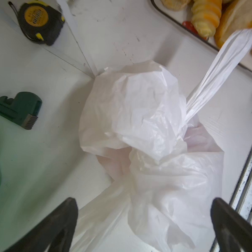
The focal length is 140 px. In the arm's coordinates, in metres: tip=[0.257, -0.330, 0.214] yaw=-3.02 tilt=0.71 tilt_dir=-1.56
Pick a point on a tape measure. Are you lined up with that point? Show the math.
Tape measure: at (39, 21)
Where the gripper would land, going straight down: (133, 178)
Offset right in the picture ≈ -0.187 m
Offset up in the picture ≈ 0.275 m
Picture right, in the arm's axes = (cos(yaw), sin(yaw)) = (cos(-3.02), sin(-3.02)) = (-0.993, -0.121)
Picture up, in the arm's axes = (-sin(yaw), cos(yaw)) = (0.121, -0.993)
Move = offset right * picture right + offset up * picture up = -0.187 * (-0.993, -0.121) + 0.275 * (0.121, -0.993) = (0.219, -0.250) m
Target = tip + move = (0.257, -0.330) + (0.219, -0.250) = (0.476, -0.580) m
Distance to move = sqrt(0.219^2 + (-0.250)^2) = 0.332 m
Lined up (within 0.02 m)? 0.332 >= 0.02, so no
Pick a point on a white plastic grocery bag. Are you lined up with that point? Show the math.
White plastic grocery bag: at (140, 109)
Where the gripper would land, going straight down: (133, 178)
Offset right in the picture ≈ -0.002 m
Offset up in the picture ≈ 0.068 m
Picture right, in the arm's axes = (cos(yaw), sin(yaw)) = (cos(-3.02), sin(-3.02)) = (-0.993, -0.121)
Picture up, in the arm's axes = (-sin(yaw), cos(yaw)) = (0.121, -0.993)
Move = offset right * picture right + offset up * picture up = -0.002 * (-0.993, -0.121) + 0.068 * (0.121, -0.993) = (0.010, -0.067) m
Target = tip + move = (0.257, -0.330) + (0.010, -0.067) = (0.267, -0.397) m
Distance to move = sqrt(0.010^2 + (-0.067)^2) = 0.068 m
Lined up (within 0.02 m)? 0.068 >= 0.02, so no
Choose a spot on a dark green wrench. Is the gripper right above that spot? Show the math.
Dark green wrench: at (15, 109)
Where the gripper would land, going straight down: (133, 178)
Offset right in the picture ≈ -0.218 m
Offset up in the picture ≈ 0.116 m
Picture right, in the arm's axes = (cos(yaw), sin(yaw)) = (cos(-3.02), sin(-3.02)) = (-0.993, -0.121)
Picture up, in the arm's axes = (-sin(yaw), cos(yaw)) = (0.121, -0.993)
Move = offset right * picture right + offset up * picture up = -0.218 * (-0.993, -0.121) + 0.116 * (0.121, -0.993) = (0.231, -0.089) m
Target = tip + move = (0.257, -0.330) + (0.231, -0.089) = (0.488, -0.419) m
Distance to move = sqrt(0.231^2 + (-0.089)^2) = 0.248 m
Lined up (within 0.02 m)? 0.248 >= 0.02, so no
